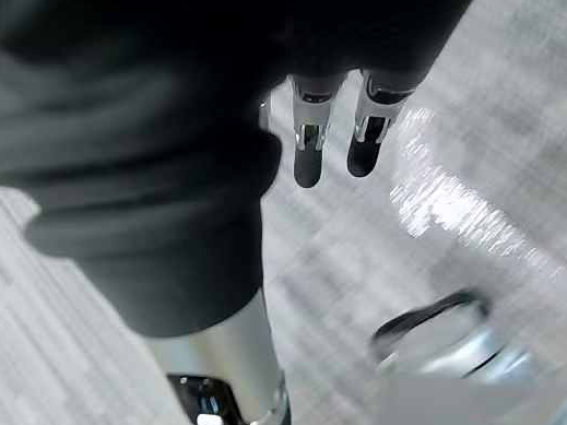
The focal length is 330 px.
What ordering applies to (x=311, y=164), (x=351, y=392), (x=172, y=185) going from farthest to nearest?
(x=351, y=392), (x=311, y=164), (x=172, y=185)

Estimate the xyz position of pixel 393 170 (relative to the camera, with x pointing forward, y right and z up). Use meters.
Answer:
(0.568, 0.187, 0.069)

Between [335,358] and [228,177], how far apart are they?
532 mm

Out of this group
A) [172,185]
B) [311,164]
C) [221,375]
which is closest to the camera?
[172,185]

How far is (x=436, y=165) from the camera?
1.823 ft

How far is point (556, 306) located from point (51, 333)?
0.99 m

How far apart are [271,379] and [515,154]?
0.59m

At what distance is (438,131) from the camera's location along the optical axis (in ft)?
1.86

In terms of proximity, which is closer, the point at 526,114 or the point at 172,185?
the point at 172,185

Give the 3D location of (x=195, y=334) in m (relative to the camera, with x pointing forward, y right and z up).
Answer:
(0.069, -0.019, -0.026)

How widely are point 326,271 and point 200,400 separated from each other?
0.50 metres

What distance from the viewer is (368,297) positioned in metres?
0.54

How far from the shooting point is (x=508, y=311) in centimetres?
48.0

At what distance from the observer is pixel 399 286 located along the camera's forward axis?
1.739 ft

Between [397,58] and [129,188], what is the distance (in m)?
0.06

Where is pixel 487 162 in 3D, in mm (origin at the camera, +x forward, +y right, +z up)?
(538, 327, 80)

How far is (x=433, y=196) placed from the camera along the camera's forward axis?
0.55 meters

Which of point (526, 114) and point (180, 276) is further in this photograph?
point (526, 114)

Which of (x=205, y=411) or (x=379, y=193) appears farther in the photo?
(x=379, y=193)

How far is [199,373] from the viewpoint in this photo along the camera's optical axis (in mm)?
74

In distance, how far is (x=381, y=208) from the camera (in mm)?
566

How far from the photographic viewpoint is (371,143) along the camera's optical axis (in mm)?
145
